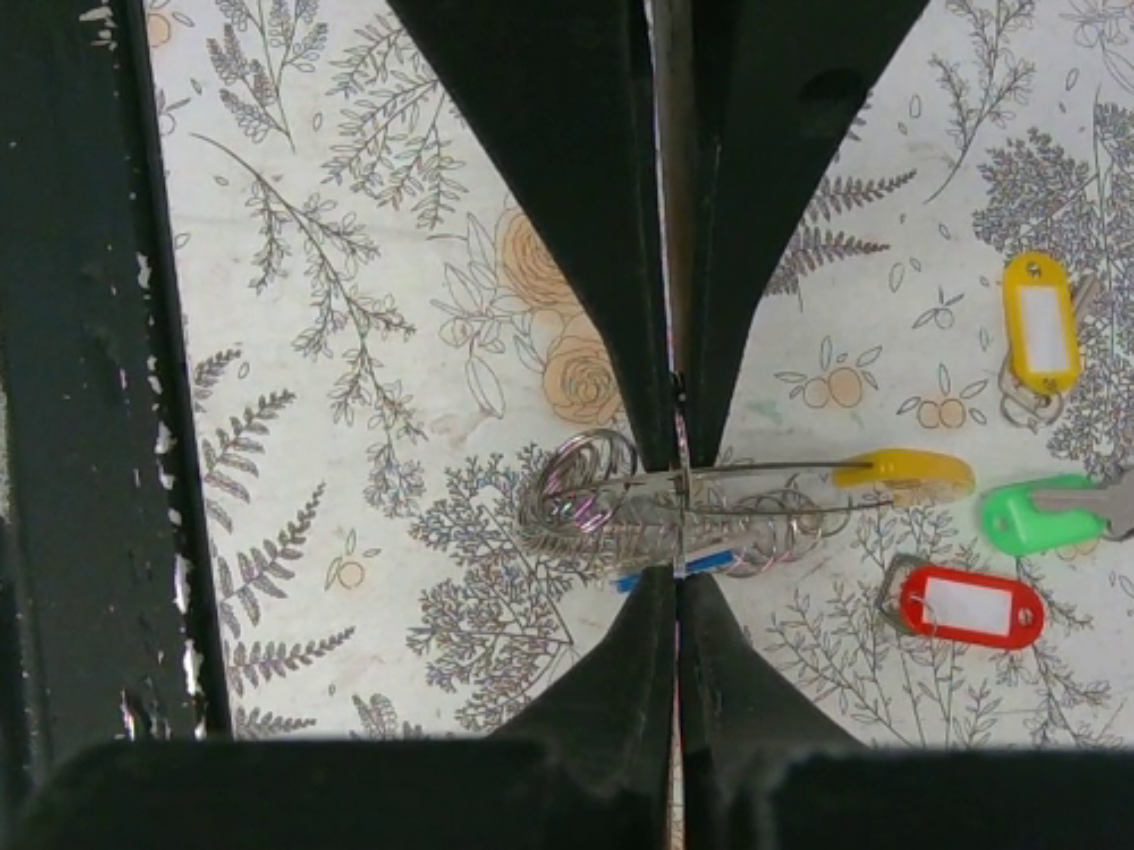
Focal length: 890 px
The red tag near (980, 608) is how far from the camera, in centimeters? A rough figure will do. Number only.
28
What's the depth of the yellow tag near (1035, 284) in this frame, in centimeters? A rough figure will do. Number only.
29
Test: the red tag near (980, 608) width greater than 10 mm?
yes
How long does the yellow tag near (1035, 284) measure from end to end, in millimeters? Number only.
48
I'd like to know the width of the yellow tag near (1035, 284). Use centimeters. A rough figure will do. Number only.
2
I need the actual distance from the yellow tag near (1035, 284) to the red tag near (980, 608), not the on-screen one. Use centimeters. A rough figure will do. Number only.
11
